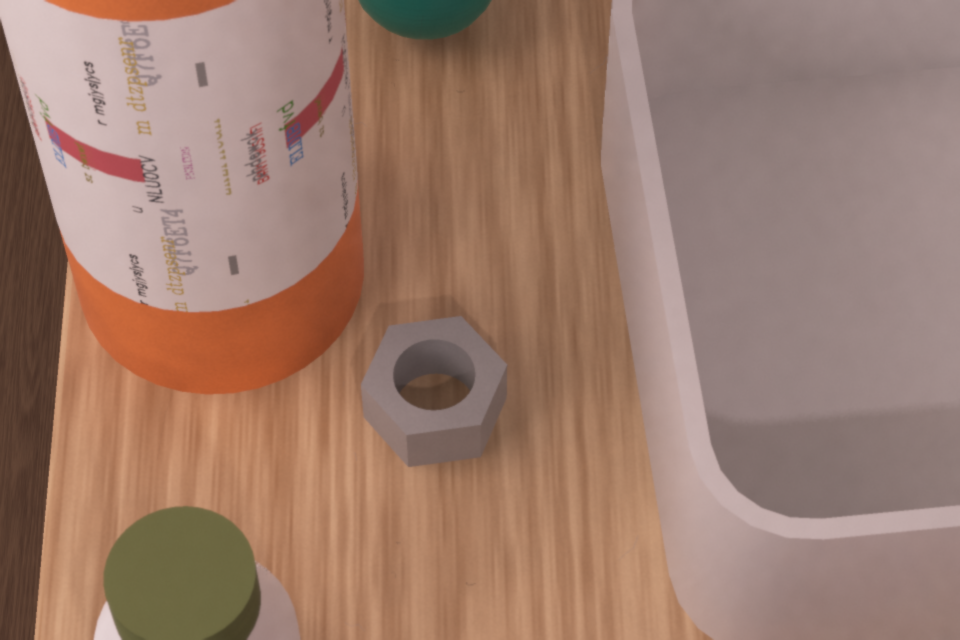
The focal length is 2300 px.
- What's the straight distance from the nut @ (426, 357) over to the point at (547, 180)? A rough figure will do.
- About 7 centimetres
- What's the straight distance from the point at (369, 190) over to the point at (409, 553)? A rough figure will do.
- About 11 centimetres
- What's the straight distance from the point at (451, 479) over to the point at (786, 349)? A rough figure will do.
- About 9 centimetres
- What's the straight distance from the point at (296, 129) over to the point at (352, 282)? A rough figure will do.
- About 9 centimetres
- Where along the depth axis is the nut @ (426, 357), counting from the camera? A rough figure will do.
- About 59 centimetres
